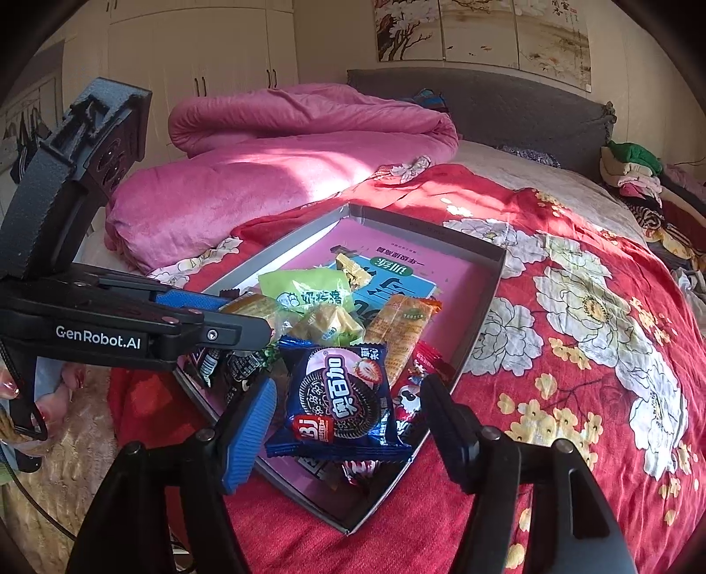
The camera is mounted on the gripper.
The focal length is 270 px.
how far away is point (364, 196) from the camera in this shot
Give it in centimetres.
Approx. 44.4 cm.

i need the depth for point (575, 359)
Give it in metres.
Approx. 0.174 m.

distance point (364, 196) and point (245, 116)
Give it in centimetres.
Approx. 49.3 cm.

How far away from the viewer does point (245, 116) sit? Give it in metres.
Approx. 0.582 m.

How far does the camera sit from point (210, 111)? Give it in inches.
Approx. 21.4 in.

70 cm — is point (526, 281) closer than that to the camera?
Yes.

